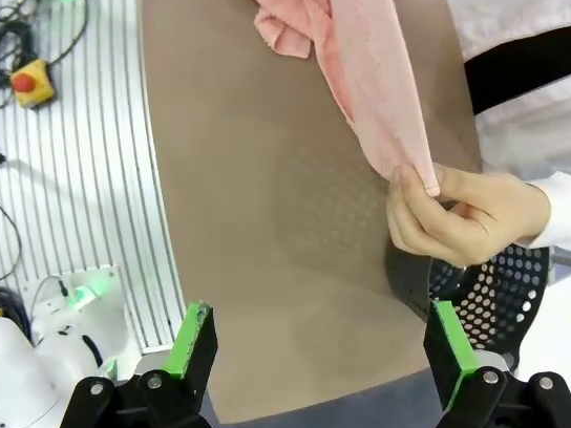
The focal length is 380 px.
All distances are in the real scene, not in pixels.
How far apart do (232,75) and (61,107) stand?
0.385 meters

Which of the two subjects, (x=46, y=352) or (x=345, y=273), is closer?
(x=46, y=352)

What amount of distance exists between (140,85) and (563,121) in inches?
30.44

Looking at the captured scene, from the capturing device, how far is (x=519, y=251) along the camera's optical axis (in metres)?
0.560

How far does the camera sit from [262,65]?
596 mm

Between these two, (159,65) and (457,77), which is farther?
(457,77)

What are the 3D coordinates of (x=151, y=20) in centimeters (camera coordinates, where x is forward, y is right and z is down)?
(56.1, -23.2, -32.8)

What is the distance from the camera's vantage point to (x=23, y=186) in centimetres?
66.2

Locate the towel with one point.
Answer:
[356,48]

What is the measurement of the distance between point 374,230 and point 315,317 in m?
0.181

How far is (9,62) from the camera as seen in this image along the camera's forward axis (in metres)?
0.633

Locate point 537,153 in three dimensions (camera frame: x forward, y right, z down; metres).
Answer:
(0.554, 0.439, -0.106)

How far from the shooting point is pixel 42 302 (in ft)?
2.148

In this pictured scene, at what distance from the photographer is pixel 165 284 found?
723 mm

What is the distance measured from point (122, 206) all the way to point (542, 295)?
0.774 metres

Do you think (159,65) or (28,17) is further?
(28,17)

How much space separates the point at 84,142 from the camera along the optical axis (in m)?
0.681

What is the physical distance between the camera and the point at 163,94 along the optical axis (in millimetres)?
573
